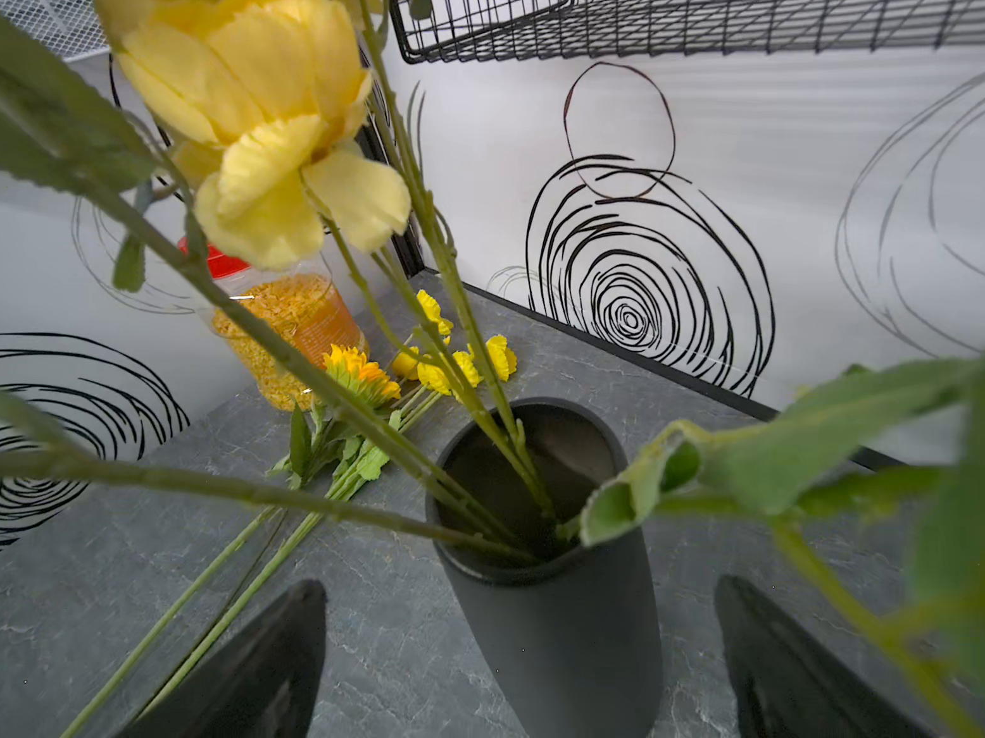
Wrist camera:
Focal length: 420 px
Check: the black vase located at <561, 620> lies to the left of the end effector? no
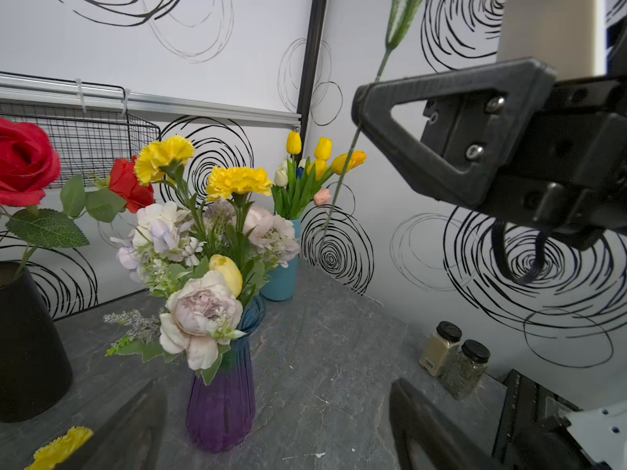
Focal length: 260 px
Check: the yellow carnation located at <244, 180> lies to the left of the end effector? yes
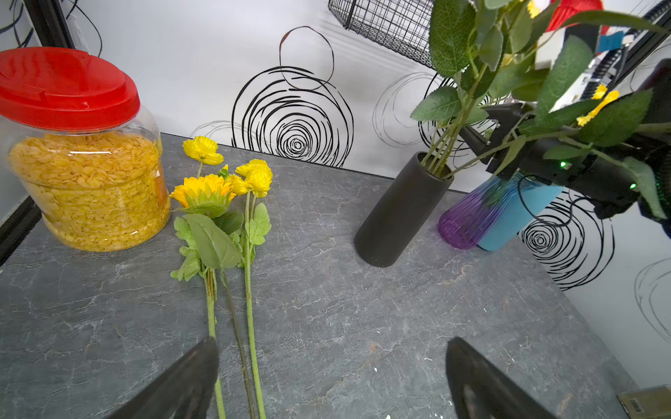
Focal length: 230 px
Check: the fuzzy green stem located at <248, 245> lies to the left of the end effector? yes
